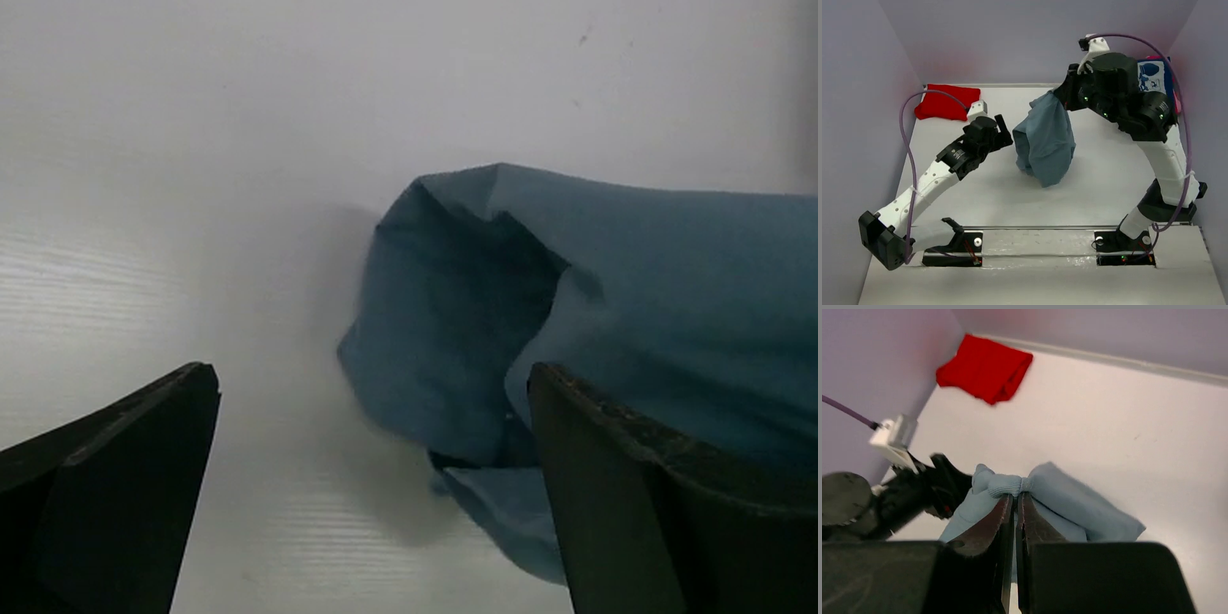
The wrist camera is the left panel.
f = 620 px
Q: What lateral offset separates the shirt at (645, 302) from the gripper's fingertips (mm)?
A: 97 millimeters to the right or so.
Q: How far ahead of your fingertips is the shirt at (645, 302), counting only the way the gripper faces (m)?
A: The shirt at (645, 302): 0.061 meters.
